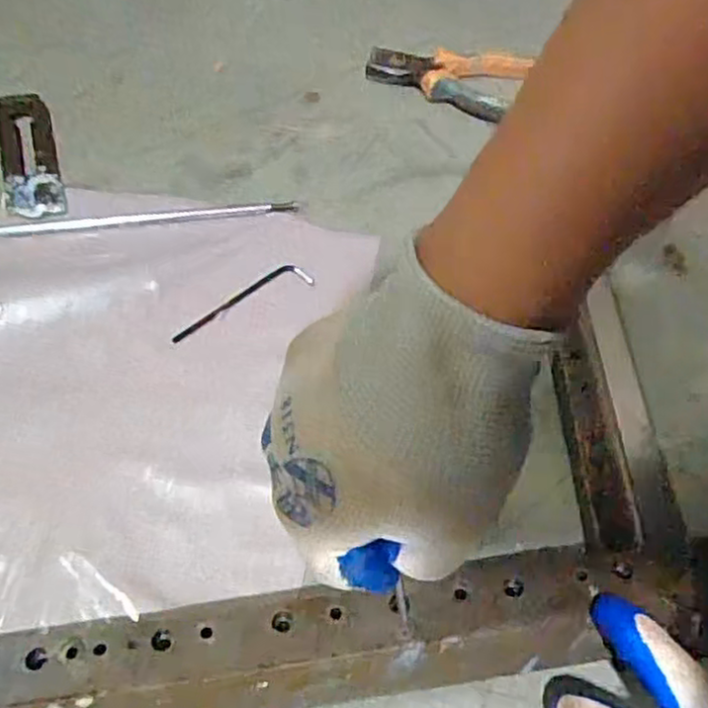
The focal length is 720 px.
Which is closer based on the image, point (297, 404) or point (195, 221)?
point (297, 404)

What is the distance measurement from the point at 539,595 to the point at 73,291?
0.366 metres

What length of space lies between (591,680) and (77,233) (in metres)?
0.459

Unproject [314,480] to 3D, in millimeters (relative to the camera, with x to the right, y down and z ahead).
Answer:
(-13, 42, 240)

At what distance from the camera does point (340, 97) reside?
0.688m

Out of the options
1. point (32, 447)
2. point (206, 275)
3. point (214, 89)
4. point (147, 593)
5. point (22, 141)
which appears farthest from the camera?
point (214, 89)

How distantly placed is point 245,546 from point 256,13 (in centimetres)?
61.8

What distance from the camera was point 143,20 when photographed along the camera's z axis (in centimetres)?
76.4

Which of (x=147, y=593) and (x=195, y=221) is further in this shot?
(x=195, y=221)

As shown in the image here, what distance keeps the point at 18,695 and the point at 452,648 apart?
20.9 centimetres

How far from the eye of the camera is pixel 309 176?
60.9 centimetres

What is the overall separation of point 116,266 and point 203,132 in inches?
7.10

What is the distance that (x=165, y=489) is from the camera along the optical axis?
431mm

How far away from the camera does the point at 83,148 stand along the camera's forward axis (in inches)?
23.83

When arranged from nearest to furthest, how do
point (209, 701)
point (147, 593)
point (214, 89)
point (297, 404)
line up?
point (297, 404) < point (209, 701) < point (147, 593) < point (214, 89)

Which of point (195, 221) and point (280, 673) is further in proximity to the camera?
point (195, 221)

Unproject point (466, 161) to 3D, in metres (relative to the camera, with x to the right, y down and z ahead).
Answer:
(0.097, -0.166, 0.630)

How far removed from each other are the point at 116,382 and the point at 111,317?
0.177ft

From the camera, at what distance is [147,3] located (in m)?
0.781

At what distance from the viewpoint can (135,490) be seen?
1.409 feet

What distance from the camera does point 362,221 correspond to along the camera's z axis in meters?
0.583

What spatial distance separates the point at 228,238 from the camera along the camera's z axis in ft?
1.823

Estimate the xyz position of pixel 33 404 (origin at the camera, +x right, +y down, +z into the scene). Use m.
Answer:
(-0.203, 0.032, 0.450)
